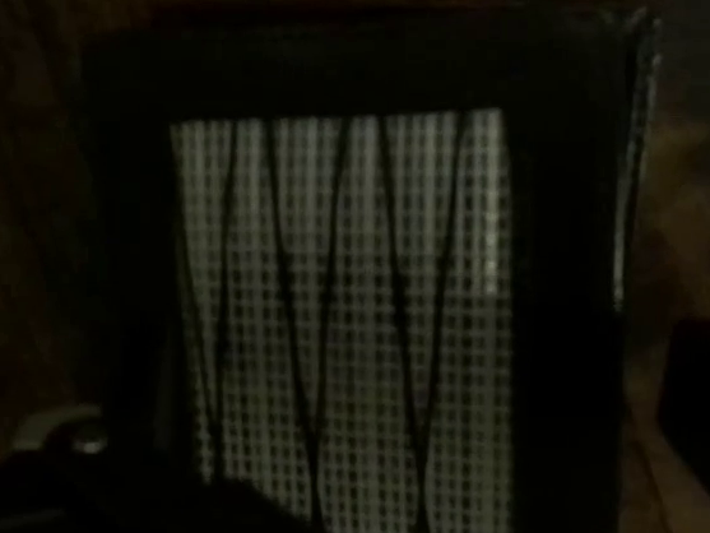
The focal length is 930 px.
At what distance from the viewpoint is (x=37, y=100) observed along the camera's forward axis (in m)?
0.181

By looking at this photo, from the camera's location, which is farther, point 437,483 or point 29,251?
point 29,251

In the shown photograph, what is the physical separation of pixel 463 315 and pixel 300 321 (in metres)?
0.028

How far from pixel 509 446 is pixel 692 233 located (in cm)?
5.5

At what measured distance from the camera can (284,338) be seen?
163mm

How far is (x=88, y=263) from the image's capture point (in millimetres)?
190

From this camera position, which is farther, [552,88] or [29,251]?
[29,251]

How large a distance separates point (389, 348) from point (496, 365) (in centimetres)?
1.8

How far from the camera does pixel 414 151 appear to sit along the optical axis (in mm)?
155

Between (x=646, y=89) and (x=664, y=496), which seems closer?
(x=646, y=89)

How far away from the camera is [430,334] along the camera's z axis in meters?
0.159

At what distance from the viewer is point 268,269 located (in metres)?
0.161

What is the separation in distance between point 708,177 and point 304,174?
7.5cm

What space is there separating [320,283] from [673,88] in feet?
0.237

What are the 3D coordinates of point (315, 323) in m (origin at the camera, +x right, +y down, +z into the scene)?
(-0.007, 0.010, 0.161)

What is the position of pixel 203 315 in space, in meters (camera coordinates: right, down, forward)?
(-0.027, 0.009, 0.165)

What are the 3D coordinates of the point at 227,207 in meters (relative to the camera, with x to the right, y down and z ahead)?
(-0.022, -0.010, 0.160)

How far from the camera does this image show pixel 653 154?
0.582 feet

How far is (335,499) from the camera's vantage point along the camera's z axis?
0.557 ft

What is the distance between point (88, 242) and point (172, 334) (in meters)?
0.036

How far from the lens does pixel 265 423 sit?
168 millimetres
